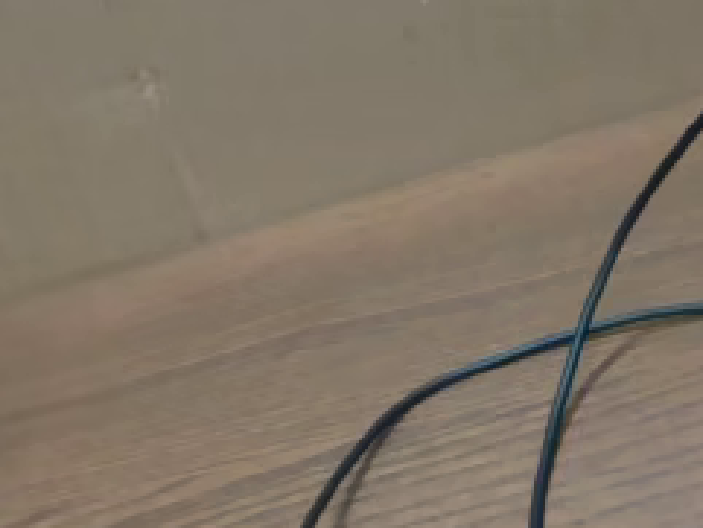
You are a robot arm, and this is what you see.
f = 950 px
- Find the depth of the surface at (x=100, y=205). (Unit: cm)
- Roughly 65.3 centimetres
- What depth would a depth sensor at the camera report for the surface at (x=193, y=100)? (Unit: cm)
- Roughly 61.6 centimetres
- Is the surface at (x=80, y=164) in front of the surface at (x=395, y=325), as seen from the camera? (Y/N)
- N
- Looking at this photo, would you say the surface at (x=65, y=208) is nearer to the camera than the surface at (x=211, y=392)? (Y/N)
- N
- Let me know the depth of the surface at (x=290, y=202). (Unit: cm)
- Roughly 64.5 centimetres
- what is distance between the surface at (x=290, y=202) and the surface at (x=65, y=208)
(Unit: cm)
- Roughly 15.9 centimetres
